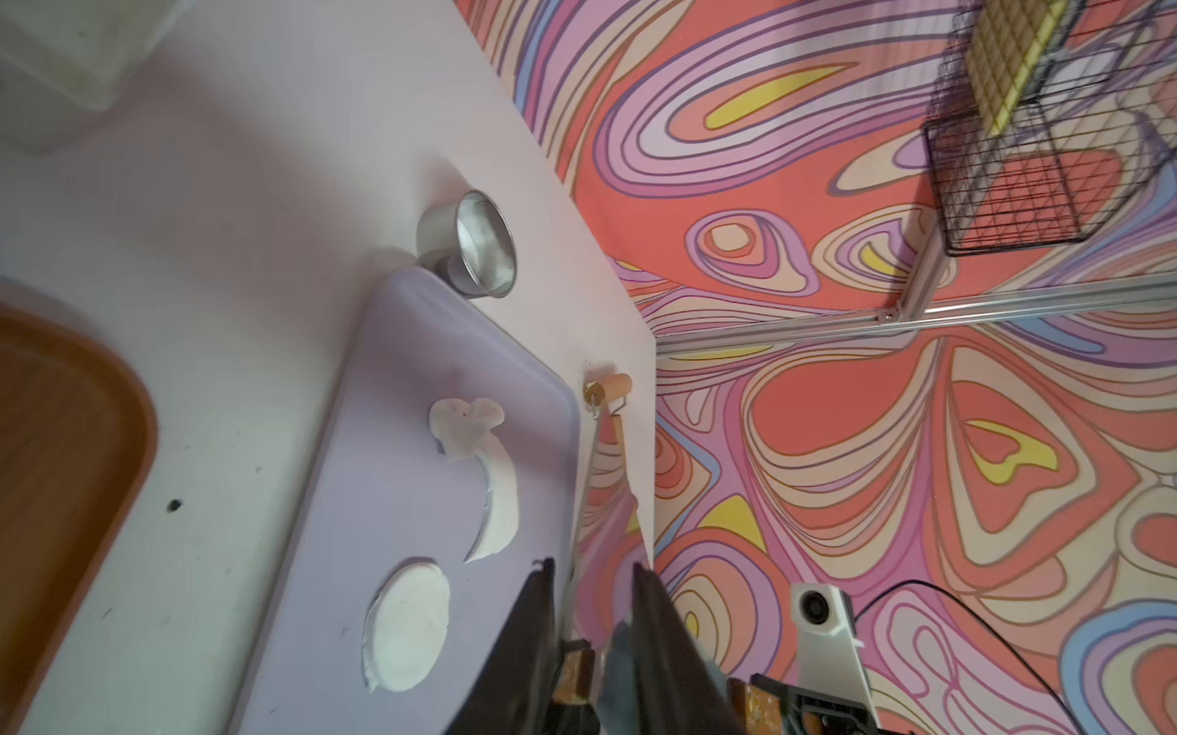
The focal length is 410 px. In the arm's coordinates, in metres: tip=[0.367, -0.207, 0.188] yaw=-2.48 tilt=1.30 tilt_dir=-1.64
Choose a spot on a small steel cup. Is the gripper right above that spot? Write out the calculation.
Small steel cup: at (463, 228)
Where the gripper would land: (182, 562)
Error right in the image ≈ 0.097 m
Error up in the image ≈ 0.197 m
Image right, in the arm's axes = (cos(yaw), sin(yaw)) = (cos(-2.48), sin(-2.48)) = (-0.789, -0.614)
Image up, in the arm's axes = (-sin(yaw), cos(yaw)) = (0.614, -0.789)
Move = error right * image right + error up * image up = 0.097 * (-0.789, -0.614) + 0.197 * (0.614, -0.789) = (0.044, -0.215) m
New position = tip + move = (0.367, -0.207) + (0.044, -0.215) = (0.411, -0.422) m
Length of the move = sqrt(0.044^2 + (-0.215)^2) = 0.219 m
Lined up (within 0.02 m)? 0.219 >= 0.02, so no
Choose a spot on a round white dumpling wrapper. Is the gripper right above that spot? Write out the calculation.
Round white dumpling wrapper: at (406, 626)
Where the gripper would land: (182, 562)
Error right in the image ≈ 0.114 m
Error up in the image ≈ -0.042 m
Image right, in the arm's axes = (cos(yaw), sin(yaw)) = (cos(-2.48), sin(-2.48)) = (-0.789, -0.614)
Image up, in the arm's axes = (-sin(yaw), cos(yaw)) = (0.614, -0.789)
Move = error right * image right + error up * image up = 0.114 * (-0.789, -0.614) + (-0.042) * (0.614, -0.789) = (-0.116, -0.037) m
New position = tip + move = (0.367, -0.207) + (-0.116, -0.037) = (0.251, -0.244) m
Length of the move = sqrt((-0.116)^2 + (-0.037)^2) = 0.122 m
Lined up (within 0.02 m)? 0.122 >= 0.02, so no
